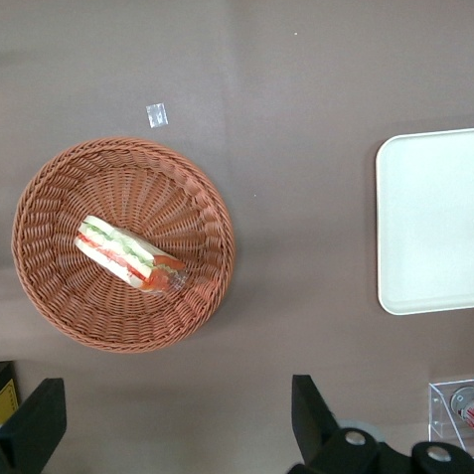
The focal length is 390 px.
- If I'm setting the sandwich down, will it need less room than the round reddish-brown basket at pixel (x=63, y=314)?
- Yes
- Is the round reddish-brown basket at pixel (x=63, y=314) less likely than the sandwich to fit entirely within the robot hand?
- Yes
